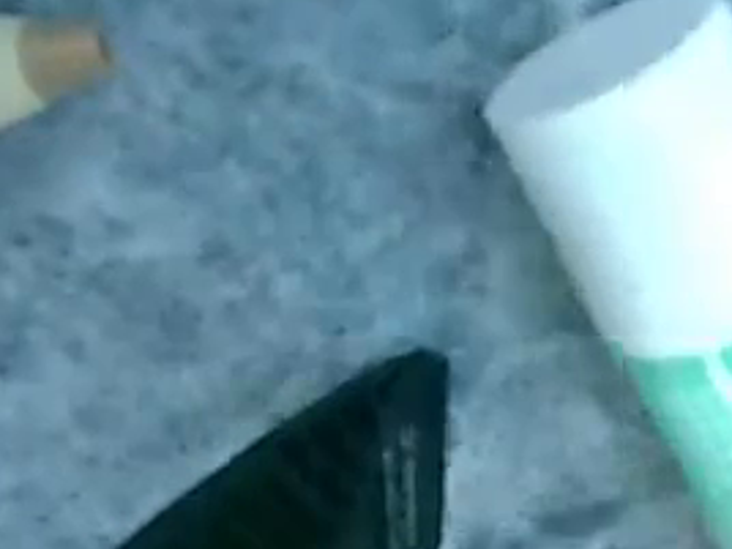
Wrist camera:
From the camera's viewpoint, the farther of pixel 173,484 and pixel 288,72 is pixel 173,484.
Looking at pixel 506,146 and pixel 632,446, what sits nearer the lens is pixel 506,146.
Measured from the camera, the white-and-green stick at 711,299 is 97 millimeters away.
The estimated distance from the white-and-green stick at 711,299 to pixel 69,15 is 59 millimeters.
From where the picture was taken, pixel 536,167 is about 98 millimeters away.
The segment joining pixel 288,72 and pixel 632,446 has a length of 50 millimeters.
